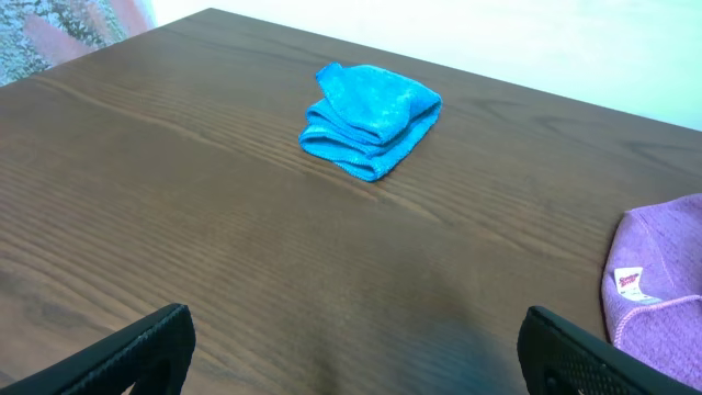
**Question:** For the gripper to line up with the lilac cloth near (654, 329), what vertical move in the gripper's own frame is needed (cm)? Leave out the unit. Count up as positive.
**Answer:** -13.2

**Question:** To get my fingers lined up with the lilac cloth, which way and how far do I move sideways (cm)? Leave out the unit. Use signs: + is right.
**Answer:** 22.5

**Question:** How much space is there between your fingertips and the tag (cm)? Leave out the unit.
**Answer:** 29.5

**Question:** Could you estimate how far the lilac cloth is from the camera (cm)? Leave out the unit.
**Answer:** 26.3

